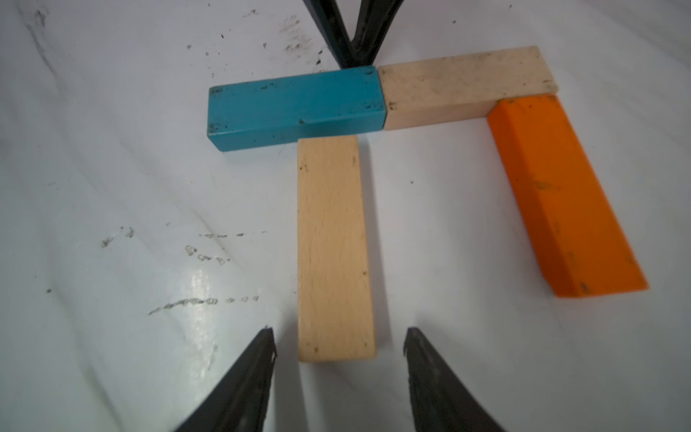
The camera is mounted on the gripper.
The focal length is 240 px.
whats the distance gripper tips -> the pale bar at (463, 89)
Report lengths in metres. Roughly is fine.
Approximately 0.13m.
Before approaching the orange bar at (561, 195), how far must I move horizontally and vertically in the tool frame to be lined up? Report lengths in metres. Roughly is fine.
0.10m to the right, 0.04m up.
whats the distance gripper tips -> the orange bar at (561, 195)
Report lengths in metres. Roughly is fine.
Approximately 0.11m.
